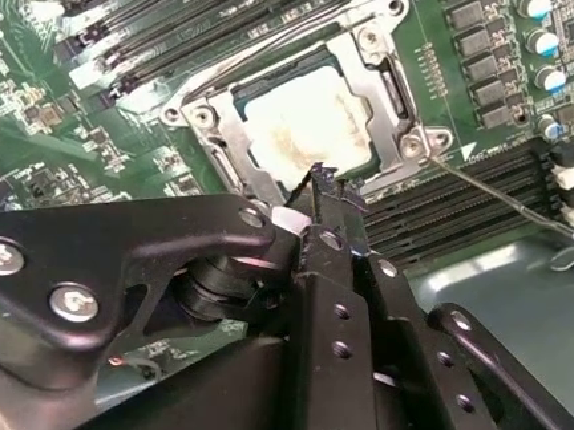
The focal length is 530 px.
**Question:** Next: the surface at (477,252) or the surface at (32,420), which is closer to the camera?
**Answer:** The surface at (32,420).

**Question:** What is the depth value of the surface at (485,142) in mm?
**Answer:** ~216mm.

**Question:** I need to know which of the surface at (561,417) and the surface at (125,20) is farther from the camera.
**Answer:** The surface at (125,20).

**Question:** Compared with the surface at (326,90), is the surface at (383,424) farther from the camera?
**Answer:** No.

